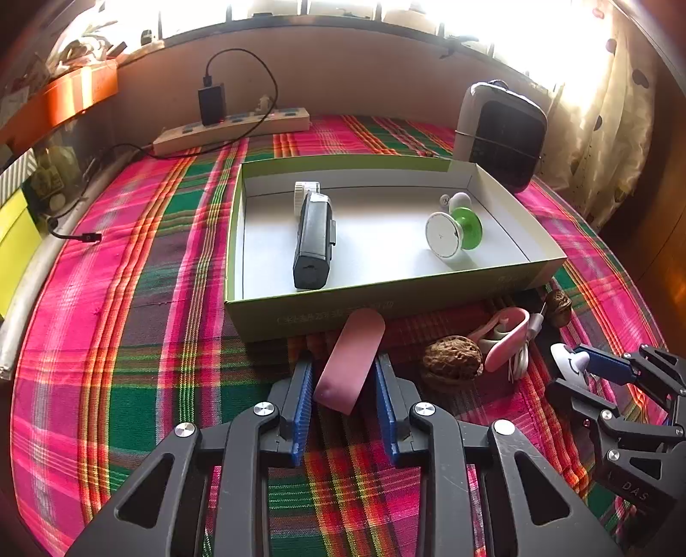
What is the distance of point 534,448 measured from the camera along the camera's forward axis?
52 millimetres

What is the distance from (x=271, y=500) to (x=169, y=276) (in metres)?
0.151

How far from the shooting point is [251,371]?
4.83 inches

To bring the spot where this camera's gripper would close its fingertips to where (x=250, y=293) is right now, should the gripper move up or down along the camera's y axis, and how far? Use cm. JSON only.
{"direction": "up", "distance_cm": 3.3}

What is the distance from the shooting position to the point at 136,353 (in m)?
0.118

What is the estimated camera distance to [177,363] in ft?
0.390

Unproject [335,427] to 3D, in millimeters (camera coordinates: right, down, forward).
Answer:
(-3, 62, 109)

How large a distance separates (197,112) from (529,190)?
1.944ft

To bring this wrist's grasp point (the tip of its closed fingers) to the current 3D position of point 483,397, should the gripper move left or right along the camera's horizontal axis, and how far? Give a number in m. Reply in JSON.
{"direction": "right", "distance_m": 0.077}

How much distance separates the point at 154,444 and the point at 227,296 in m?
0.087

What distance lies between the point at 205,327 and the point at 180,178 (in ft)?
0.714

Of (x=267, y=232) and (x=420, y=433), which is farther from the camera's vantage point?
(x=267, y=232)

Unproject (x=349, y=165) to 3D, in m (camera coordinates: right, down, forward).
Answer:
(0.006, -0.113, 0.217)

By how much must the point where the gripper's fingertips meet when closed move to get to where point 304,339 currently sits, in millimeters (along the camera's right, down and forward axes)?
(-20, -9, 6)

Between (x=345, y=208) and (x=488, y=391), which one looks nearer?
(x=488, y=391)

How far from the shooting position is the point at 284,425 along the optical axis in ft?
0.239

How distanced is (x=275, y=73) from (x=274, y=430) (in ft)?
1.729

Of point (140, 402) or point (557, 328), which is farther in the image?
point (557, 328)

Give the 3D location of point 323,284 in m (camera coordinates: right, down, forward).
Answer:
(-0.011, -0.004, 0.150)

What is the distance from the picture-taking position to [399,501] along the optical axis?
0.088 m

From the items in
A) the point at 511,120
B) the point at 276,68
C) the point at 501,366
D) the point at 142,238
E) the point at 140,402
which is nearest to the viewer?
the point at 140,402

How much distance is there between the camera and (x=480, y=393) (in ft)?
0.402

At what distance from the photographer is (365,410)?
11.6cm

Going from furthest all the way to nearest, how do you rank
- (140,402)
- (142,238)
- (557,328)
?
(142,238), (557,328), (140,402)

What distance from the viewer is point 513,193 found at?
0.281 m

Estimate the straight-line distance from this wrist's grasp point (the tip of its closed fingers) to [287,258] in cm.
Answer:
7.8

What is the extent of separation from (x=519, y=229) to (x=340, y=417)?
220mm
